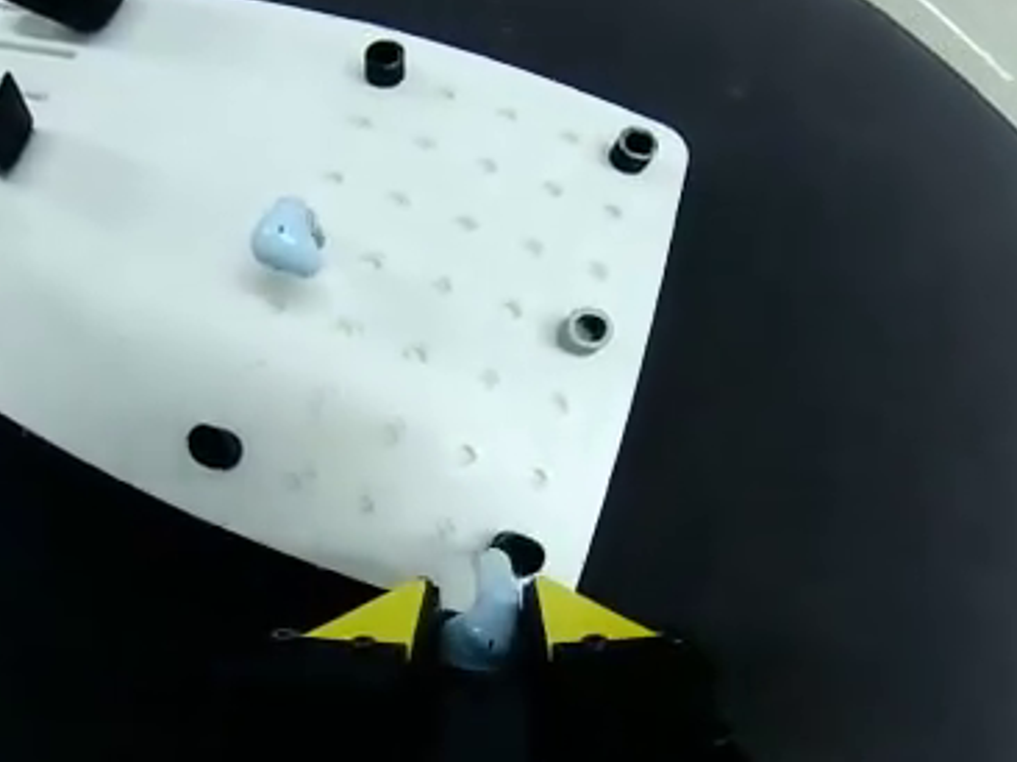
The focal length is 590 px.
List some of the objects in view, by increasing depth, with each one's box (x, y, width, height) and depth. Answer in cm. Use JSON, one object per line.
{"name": "black cylinder", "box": [186, 423, 56, 47], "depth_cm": 13.2}
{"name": "black cylinder", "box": [489, 531, 56, 47], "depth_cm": 14.2}
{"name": "black cylinder", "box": [364, 39, 42, 50], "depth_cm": 15.9}
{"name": "gray cylinder", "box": [556, 309, 55, 47], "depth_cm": 15.9}
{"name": "black cylinder", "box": [609, 128, 47, 47], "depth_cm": 16.9}

